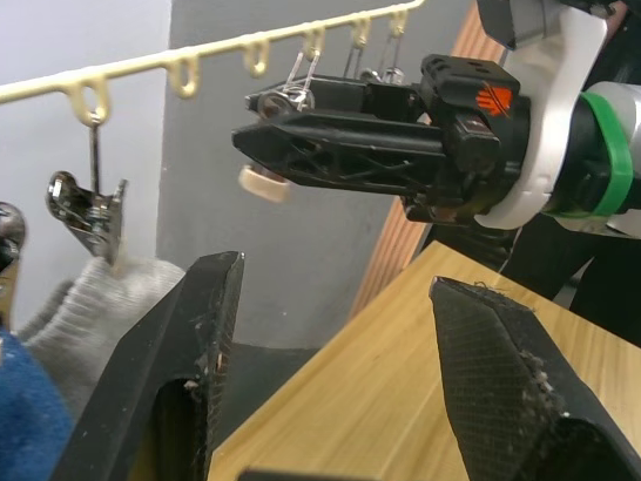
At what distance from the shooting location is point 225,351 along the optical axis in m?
0.075

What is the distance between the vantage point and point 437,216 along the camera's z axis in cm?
18.7

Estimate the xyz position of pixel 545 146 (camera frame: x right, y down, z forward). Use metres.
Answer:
(0.078, -0.033, 0.165)

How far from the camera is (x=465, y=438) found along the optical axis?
82mm

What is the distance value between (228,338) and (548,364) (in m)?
0.051

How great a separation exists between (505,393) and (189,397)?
0.047 m

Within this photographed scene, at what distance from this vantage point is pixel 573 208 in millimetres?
182

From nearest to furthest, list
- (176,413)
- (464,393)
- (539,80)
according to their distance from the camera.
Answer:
1. (176,413)
2. (464,393)
3. (539,80)

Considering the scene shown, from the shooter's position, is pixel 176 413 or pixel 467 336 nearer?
pixel 176 413

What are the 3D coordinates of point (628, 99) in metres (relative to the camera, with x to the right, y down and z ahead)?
(0.120, -0.055, 0.187)

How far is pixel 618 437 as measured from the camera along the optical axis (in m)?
0.063

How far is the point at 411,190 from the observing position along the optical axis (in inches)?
6.65

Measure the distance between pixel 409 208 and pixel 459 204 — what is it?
19 mm

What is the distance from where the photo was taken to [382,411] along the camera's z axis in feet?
1.334

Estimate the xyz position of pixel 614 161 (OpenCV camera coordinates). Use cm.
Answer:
(10.5, -2.8, 17.0)

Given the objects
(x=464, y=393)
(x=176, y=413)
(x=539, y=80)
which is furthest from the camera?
(x=539, y=80)

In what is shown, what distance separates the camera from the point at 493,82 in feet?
0.546

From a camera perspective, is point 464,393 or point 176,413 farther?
point 464,393

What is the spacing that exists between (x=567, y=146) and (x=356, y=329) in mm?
355

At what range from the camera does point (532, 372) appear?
68 millimetres

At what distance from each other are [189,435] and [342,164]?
0.111 metres

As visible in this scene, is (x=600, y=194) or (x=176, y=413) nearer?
(x=176, y=413)

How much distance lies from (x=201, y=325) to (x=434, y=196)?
123 millimetres
